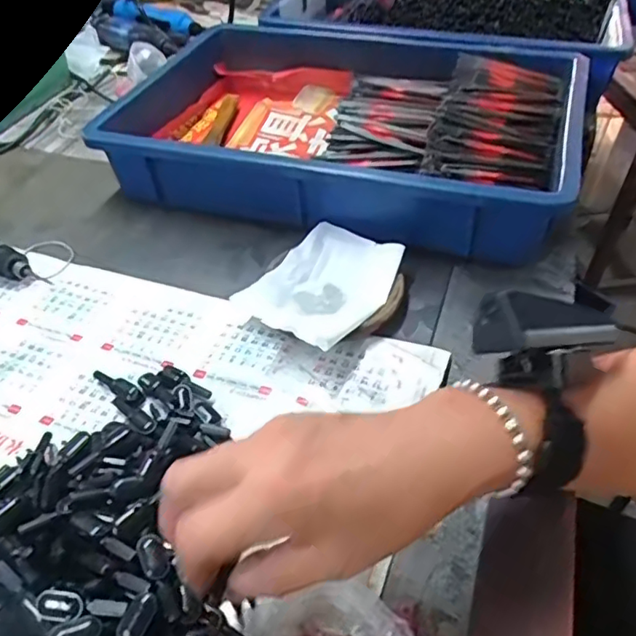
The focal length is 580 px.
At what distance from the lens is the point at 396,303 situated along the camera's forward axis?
1.468 feet

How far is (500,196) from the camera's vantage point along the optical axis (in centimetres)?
42.3

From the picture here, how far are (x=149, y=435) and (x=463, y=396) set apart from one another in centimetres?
20.7

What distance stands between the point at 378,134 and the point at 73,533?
1.523 feet

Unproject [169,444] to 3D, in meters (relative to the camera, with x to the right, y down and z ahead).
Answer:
(-0.091, 0.078, 0.355)

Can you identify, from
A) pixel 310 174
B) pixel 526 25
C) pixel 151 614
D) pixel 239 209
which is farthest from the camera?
pixel 526 25

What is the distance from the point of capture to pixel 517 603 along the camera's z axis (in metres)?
0.340

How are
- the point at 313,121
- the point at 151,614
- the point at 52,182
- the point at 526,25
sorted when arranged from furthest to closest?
1. the point at 526,25
2. the point at 313,121
3. the point at 52,182
4. the point at 151,614

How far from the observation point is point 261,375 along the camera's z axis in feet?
1.369

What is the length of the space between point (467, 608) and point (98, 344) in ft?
1.039

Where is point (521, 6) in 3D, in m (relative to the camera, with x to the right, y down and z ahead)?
(0.287, -0.438, 0.814)

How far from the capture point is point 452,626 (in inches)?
11.66

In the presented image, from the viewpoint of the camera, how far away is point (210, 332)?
1.483 feet

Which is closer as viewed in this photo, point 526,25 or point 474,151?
point 474,151

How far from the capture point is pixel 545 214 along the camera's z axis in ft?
1.407

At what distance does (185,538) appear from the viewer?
23.1 cm

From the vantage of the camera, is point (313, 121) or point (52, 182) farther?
point (313, 121)

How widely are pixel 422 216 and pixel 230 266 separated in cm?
17.2

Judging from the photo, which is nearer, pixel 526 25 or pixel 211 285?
pixel 211 285

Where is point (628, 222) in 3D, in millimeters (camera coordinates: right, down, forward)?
(858, -265, 1597)

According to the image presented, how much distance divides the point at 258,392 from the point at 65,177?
0.372 m

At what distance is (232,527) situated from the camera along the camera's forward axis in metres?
0.225

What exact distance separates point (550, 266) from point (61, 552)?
1.321ft
